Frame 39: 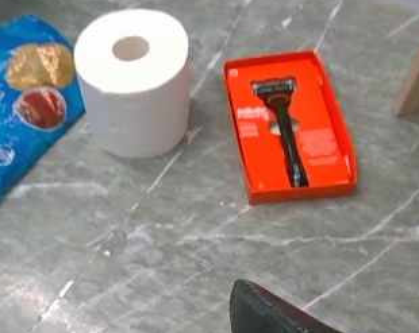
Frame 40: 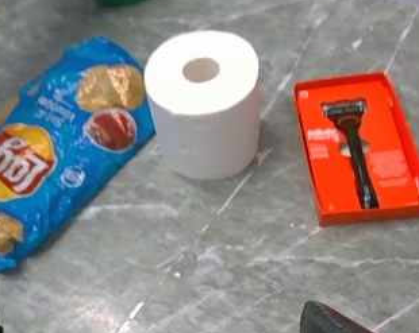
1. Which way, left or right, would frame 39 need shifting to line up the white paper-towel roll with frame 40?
Right.
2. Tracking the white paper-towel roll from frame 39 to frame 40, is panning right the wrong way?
No.
